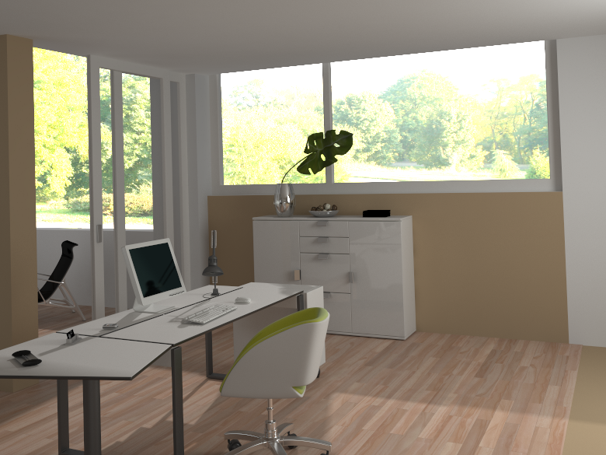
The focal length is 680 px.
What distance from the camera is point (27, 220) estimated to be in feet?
16.8

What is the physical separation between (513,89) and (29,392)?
474 centimetres

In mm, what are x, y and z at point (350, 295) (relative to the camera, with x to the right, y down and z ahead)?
(441, 619, 6483)

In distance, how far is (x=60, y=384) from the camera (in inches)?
154

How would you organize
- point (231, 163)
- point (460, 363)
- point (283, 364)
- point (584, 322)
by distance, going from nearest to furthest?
point (283, 364)
point (460, 363)
point (584, 322)
point (231, 163)

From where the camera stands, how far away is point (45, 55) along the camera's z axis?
14.1 meters

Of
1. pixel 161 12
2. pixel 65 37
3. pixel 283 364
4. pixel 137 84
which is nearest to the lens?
pixel 283 364

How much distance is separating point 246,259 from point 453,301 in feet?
7.20

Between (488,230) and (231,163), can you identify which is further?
(231,163)

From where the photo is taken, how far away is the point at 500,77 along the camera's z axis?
620 cm

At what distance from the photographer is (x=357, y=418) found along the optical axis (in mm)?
4438

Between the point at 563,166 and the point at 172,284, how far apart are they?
3544mm

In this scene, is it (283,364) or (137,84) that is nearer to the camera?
(283,364)

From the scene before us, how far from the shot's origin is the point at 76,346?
3.55 metres

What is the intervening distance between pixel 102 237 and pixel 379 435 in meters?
3.13

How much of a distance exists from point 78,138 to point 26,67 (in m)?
9.82

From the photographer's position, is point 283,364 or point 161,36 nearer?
point 283,364

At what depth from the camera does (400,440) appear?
4.09 metres

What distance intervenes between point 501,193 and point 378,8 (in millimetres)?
2432

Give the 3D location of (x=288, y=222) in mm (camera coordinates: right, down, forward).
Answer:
(-141, -57, 6682)

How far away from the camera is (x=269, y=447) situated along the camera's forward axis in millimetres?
3686

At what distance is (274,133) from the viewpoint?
7198 millimetres

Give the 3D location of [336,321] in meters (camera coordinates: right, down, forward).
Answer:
(0.31, 0.87, 6.57)
